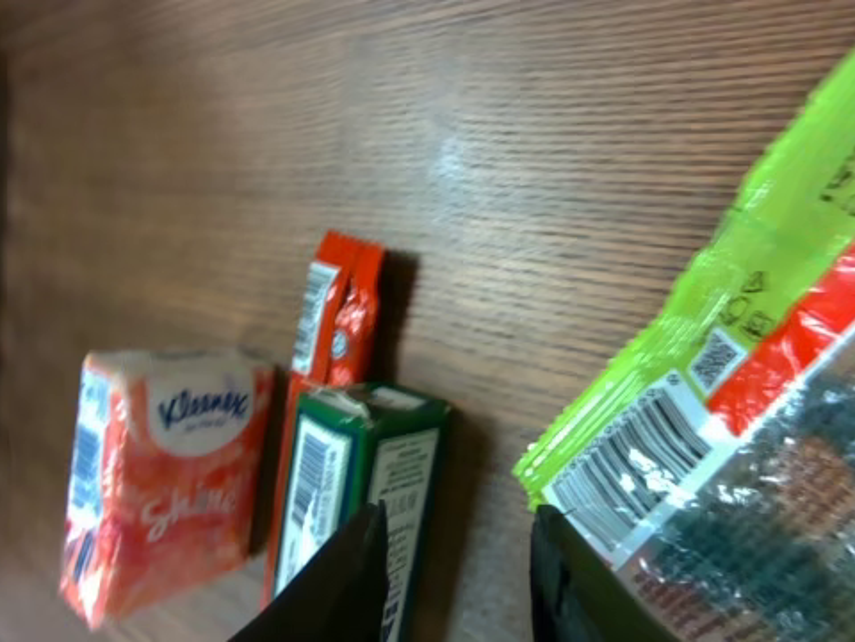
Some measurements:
- Swiping the orange Kleenex tissue pack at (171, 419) toward the gripper: left or right, from the camera's view?
- right
- If the camera wanted to lean toward the orange Kleenex tissue pack, which way would it lean, right or left?
- left
